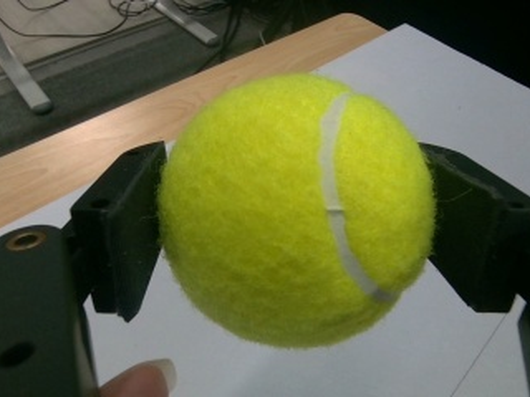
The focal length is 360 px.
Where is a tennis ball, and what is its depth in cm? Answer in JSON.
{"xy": [295, 209], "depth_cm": 7.4}
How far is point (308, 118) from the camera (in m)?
0.08
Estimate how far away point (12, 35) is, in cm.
164.4
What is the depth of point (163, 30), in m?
1.79
